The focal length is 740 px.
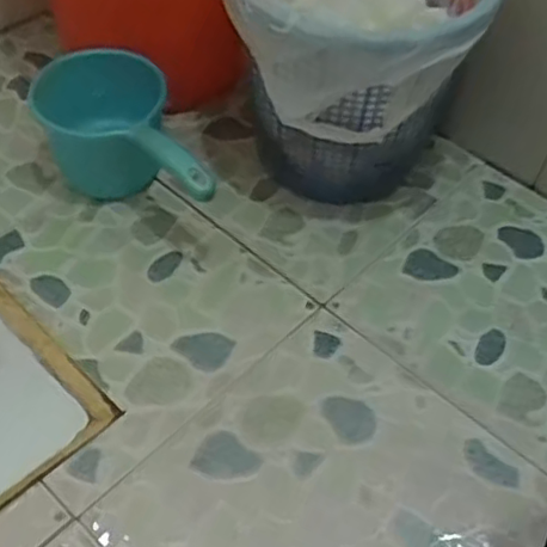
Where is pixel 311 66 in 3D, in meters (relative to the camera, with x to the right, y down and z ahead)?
(0.034, -0.187, 0.665)

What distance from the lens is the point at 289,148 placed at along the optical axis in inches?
30.85

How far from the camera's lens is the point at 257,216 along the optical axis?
32.21 inches

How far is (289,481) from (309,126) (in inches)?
12.93

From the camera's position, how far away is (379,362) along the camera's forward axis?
0.703 metres

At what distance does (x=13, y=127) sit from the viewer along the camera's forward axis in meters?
0.894

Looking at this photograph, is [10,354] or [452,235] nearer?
[10,354]

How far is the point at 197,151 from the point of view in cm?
90.8

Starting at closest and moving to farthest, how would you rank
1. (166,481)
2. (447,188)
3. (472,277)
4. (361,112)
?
1. (166,481)
2. (361,112)
3. (472,277)
4. (447,188)

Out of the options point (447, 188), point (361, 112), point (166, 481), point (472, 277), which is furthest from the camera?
point (447, 188)

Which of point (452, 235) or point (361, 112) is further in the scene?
point (452, 235)

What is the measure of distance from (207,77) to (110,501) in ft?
1.687

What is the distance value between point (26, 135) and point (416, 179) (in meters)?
0.467

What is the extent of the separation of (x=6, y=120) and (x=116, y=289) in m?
0.312

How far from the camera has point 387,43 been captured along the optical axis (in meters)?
0.610

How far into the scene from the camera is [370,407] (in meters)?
0.673

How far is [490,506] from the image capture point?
2.024 feet

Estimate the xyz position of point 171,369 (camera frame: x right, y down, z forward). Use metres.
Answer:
(-0.095, 0.089, 0.691)

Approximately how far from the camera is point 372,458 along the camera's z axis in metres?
0.646

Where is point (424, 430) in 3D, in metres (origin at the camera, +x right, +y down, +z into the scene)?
(0.134, 0.139, 0.663)

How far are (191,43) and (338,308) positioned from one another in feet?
1.166

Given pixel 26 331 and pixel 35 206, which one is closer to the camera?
pixel 26 331

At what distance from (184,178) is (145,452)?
0.249 metres
